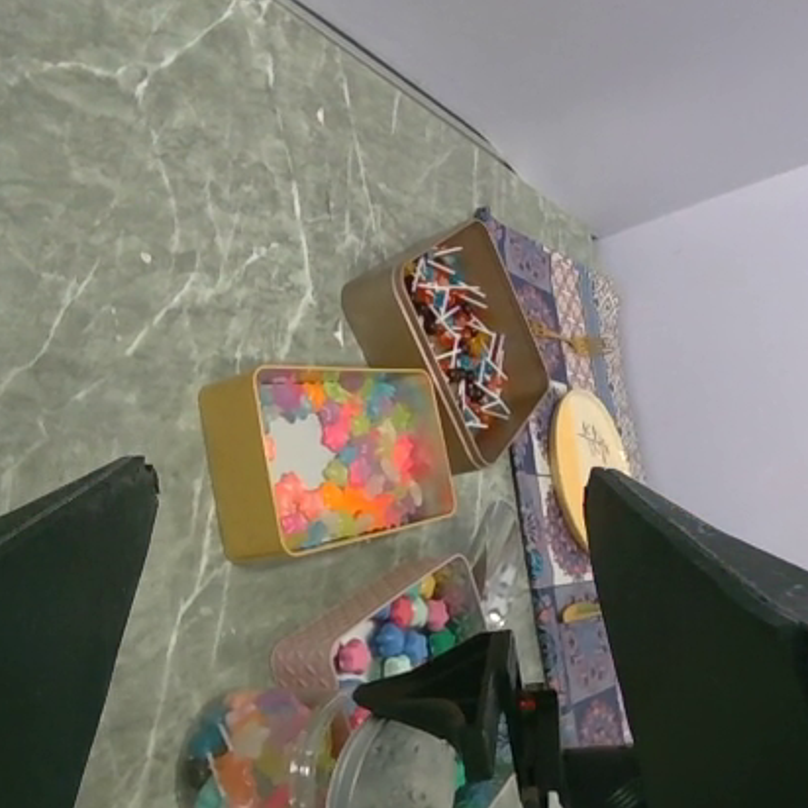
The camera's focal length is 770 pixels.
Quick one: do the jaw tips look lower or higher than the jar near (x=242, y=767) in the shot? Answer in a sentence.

The jaw tips are higher in the shot.

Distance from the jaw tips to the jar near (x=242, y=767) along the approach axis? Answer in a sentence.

Depth-wise, along the approach, the jar near (x=242, y=767) lies in front of the fingers by 2.2 cm.

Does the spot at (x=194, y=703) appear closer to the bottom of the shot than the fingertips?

Yes.

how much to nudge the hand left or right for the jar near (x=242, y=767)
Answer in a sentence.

Taken left-right from the claw, the jar near (x=242, y=767) is located 7.9 cm left.

